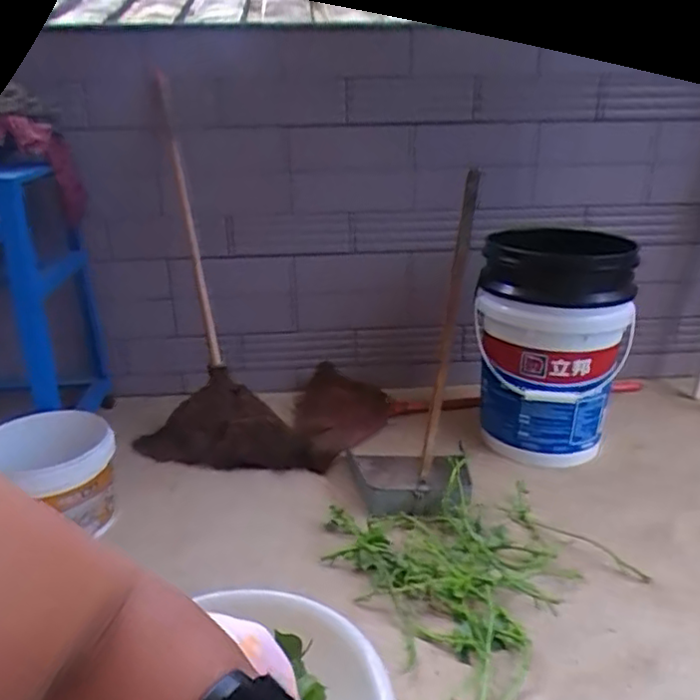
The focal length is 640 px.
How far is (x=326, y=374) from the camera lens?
62.60 inches

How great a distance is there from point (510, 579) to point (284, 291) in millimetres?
849

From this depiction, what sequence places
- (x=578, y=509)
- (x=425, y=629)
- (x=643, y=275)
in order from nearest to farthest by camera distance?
(x=425, y=629)
(x=578, y=509)
(x=643, y=275)

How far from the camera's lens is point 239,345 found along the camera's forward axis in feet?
5.329

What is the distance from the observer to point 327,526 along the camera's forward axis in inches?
44.37

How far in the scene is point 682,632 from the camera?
0.902m

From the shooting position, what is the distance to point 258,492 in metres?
1.260

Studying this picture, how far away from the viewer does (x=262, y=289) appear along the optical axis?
5.058 ft

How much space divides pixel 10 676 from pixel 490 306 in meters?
1.087

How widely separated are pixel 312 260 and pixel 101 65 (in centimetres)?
62.9

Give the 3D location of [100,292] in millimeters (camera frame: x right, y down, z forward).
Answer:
(-610, -140, 1551)

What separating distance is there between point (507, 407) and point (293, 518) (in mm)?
475

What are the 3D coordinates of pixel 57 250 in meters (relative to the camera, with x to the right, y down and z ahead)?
(-0.616, -0.209, 1.338)

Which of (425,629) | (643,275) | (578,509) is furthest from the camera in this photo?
(643,275)

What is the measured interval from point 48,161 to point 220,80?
0.416m

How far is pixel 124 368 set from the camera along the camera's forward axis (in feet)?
5.116

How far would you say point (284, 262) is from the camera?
149.7cm

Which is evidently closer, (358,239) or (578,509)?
(578,509)

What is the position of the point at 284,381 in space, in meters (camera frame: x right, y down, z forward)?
(-0.166, 0.080, 1.615)

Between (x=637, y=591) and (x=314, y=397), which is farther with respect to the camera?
(x=314, y=397)

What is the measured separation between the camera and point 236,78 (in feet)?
4.554

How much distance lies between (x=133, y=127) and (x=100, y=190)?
17.0 cm

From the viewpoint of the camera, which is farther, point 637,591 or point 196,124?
point 196,124
